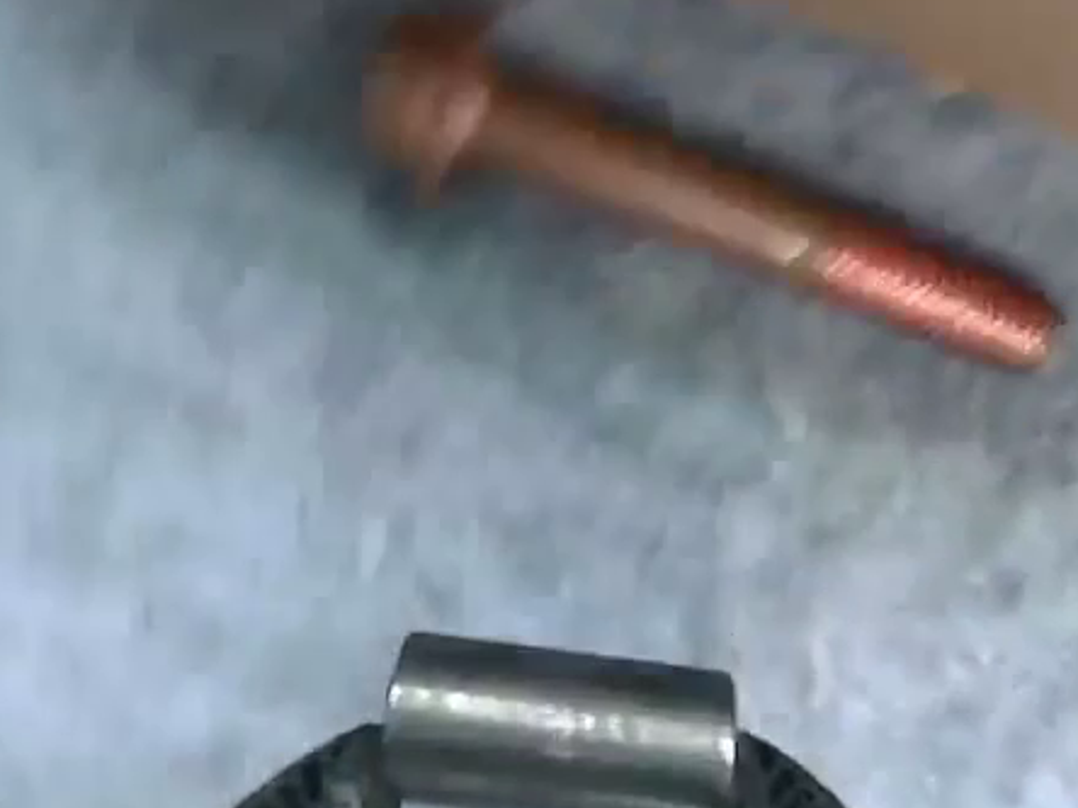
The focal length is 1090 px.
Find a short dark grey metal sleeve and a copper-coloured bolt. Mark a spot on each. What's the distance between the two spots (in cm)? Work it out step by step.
Short dark grey metal sleeve: pixel (494, 726), depth ≈ 10.8 cm
Copper-coloured bolt: pixel (445, 107), depth ≈ 11.2 cm
Difference in the image plane ≈ 6.3 cm
Depth difference = 11.2 - 10.8 = 0.4 cm
Straight-line distance = √(difference in the image plane² + depth difference²) = √(6.3² + 0.4²) = 6.3 cm
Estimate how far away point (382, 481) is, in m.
0.133
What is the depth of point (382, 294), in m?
0.129
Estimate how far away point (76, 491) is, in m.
0.135
